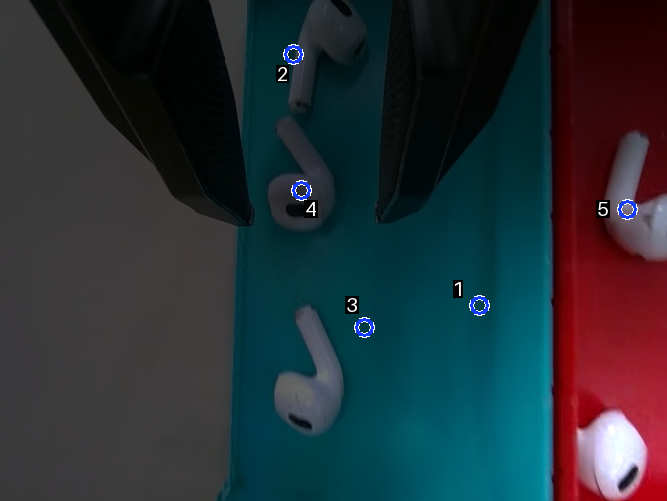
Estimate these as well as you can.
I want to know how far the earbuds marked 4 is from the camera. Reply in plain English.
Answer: It's about 11.5 cm away.
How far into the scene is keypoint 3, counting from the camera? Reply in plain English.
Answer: Looks like 12.5 cm.
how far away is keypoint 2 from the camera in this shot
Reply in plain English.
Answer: Its depth is about 12.3 cm.
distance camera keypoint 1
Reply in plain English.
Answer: Roughly 11.7 cm from the viewpoint.
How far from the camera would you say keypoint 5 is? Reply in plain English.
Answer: Roughly 11.2 cm from the viewpoint.
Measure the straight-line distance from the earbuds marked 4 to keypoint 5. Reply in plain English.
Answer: Estimated: 9.0 cm.
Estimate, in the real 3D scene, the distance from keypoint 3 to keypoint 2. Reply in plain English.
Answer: About 8.5 cm.
